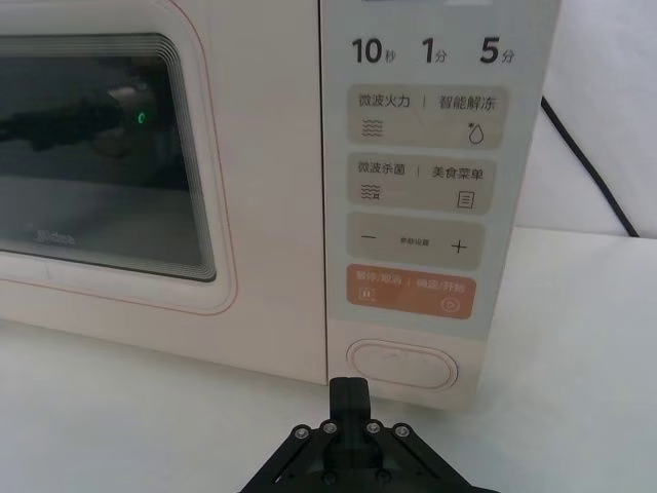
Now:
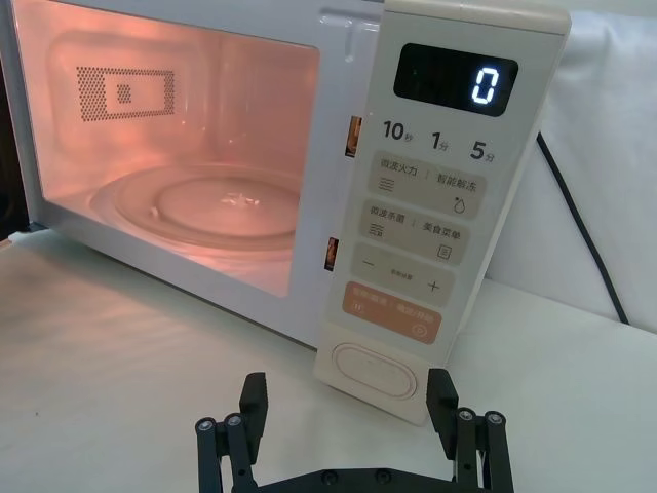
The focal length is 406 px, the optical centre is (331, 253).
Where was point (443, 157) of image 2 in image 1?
[443, 72]
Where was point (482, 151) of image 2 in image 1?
[496, 50]
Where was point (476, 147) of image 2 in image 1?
[487, 46]
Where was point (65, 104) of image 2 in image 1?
out of view
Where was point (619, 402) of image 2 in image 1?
out of view
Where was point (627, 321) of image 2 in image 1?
[637, 234]
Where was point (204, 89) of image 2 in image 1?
hidden
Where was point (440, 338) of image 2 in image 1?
[478, 308]
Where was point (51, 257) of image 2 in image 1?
out of view
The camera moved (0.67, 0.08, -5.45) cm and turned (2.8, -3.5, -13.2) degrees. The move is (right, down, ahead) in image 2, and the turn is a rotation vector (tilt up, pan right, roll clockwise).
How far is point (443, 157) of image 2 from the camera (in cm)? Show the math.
In image 1: (443, 72)
Lens distortion: small
With the camera's turn undone = (443, 72) rotated by (-2.8, 3.5, 13.2) degrees = (504, 125)
Parallax in x = 504 - 443 = 61 px
Pixels from centre = 504 - 331 = 173 px
Depth = (focal length · move right - pixels from centre · move ahead) / parallax = (406 · 0.67 - 173 · (-5.45)) / 61 = (272.02 - (-942.85)) / 61 = 1214.87 / 61 = 19.9 cm
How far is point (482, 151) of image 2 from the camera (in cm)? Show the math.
In image 1: (496, 50)
Lens distortion: small
With the camera's turn undone = (496, 50) rotated by (-2.8, 3.5, 13.2) degrees = (562, 114)
Parallax in x = 562 - 482 = 80 px
Pixels from centre = 562 - 331 = 231 px
Depth = (focal length · move right - pixels from centre · move ahead) / parallax = (406 · 0.67 - 231 · (-5.45)) / 80 = (272.02 - (-1258.95)) / 80 = 1530.97 / 80 = 19.1 cm
